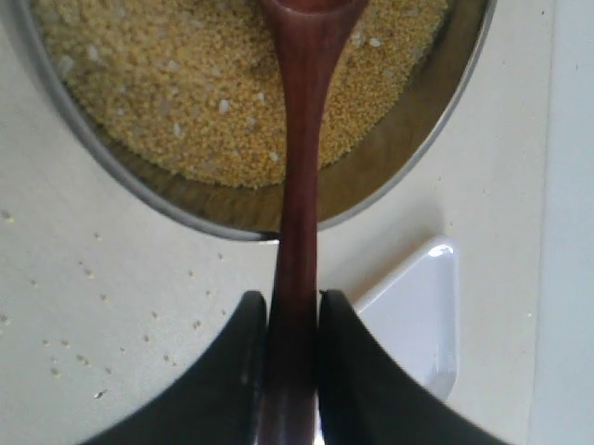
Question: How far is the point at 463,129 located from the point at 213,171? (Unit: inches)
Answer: roughly 8.2 in

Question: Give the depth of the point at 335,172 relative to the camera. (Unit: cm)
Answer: The point at 335,172 sits about 15.1 cm away.

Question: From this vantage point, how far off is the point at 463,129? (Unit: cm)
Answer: I'd estimate 28.8 cm.

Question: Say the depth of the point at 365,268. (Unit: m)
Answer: The depth is 0.271 m.

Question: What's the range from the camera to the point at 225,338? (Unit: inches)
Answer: Maybe 3.6 in.

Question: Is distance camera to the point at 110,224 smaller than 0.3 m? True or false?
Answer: True

